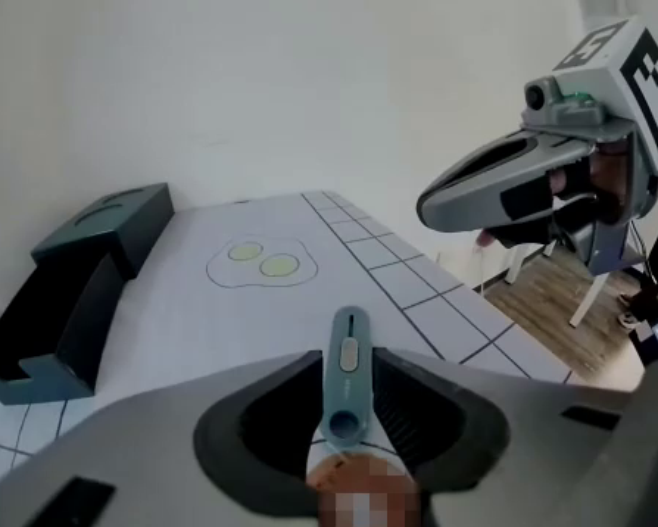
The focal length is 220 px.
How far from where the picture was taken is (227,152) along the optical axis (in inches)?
15.62

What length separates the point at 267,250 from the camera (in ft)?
0.941

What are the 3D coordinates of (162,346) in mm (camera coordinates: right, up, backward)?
(-140, -72, -160)

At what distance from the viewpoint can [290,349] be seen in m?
0.168

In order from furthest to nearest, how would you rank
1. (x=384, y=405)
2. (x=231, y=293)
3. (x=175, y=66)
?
(x=175, y=66) > (x=231, y=293) > (x=384, y=405)

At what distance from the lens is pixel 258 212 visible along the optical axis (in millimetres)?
400

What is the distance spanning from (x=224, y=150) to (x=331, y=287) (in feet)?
1.208

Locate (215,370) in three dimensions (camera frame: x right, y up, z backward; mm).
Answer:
(-84, -80, -149)

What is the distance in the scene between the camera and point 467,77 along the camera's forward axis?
0.465 m

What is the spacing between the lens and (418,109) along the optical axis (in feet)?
1.574

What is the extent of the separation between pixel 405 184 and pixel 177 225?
56.6 centimetres

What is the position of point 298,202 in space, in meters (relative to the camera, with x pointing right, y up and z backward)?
(-0.064, 0.125, -0.443)

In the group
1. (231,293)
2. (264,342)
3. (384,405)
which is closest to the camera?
(384,405)

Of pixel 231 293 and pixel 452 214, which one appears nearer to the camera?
pixel 452 214

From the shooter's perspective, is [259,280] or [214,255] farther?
[214,255]

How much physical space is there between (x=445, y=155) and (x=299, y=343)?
68.3cm

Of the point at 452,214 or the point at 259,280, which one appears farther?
the point at 259,280

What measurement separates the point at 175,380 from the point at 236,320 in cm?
7.0

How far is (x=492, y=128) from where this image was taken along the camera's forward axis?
59.7cm

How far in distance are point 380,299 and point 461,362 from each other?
9.2cm

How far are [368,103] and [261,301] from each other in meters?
0.490

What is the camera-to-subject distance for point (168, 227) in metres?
0.351

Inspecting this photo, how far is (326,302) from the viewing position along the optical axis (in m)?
0.211
